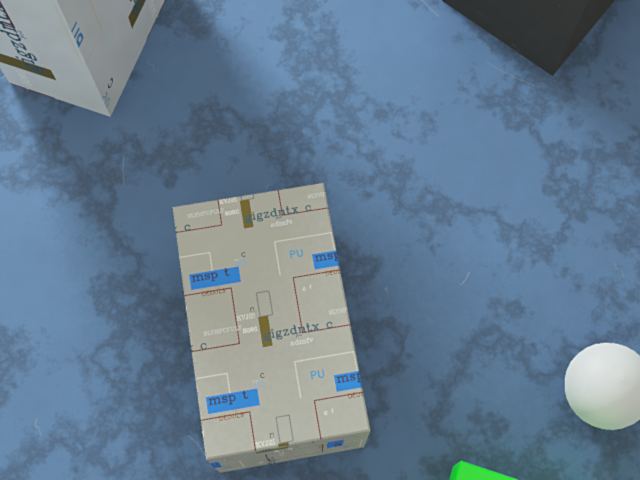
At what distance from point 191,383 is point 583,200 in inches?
9.35

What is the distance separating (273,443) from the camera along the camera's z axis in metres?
0.426

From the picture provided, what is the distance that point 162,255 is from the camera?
522 millimetres

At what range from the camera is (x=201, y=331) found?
0.442 metres

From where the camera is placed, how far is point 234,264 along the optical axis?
1.486 feet

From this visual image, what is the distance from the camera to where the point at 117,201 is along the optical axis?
0.532 metres

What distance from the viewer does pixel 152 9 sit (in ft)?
1.828

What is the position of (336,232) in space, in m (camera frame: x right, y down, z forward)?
(0.009, -0.004, 0.527)

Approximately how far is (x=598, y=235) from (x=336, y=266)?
164 millimetres

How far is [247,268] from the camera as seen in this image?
0.452 m

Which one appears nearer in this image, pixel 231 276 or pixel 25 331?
pixel 231 276

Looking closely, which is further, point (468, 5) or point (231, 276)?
point (468, 5)

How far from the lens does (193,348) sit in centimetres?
44.0

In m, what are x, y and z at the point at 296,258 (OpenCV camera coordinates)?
(-0.011, 0.009, 0.454)

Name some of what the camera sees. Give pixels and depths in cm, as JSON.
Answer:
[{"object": "box", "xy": [269, 329], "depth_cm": 44.3}]

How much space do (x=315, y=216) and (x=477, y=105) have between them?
0.146m

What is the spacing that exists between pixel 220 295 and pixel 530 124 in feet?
0.708

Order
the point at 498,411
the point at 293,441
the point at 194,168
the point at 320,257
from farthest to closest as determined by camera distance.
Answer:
the point at 194,168 → the point at 498,411 → the point at 320,257 → the point at 293,441
